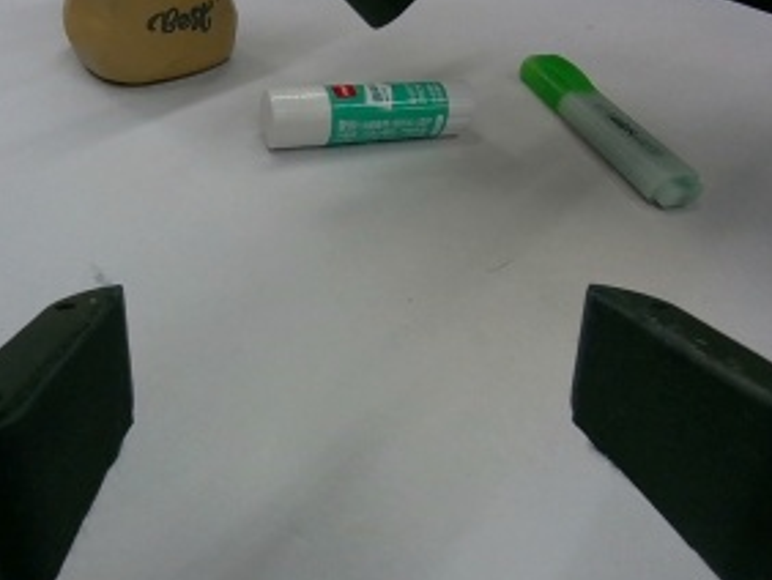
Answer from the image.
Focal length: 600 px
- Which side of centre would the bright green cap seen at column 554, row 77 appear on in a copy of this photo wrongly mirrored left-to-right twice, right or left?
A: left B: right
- B
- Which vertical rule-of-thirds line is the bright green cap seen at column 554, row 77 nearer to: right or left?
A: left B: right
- B
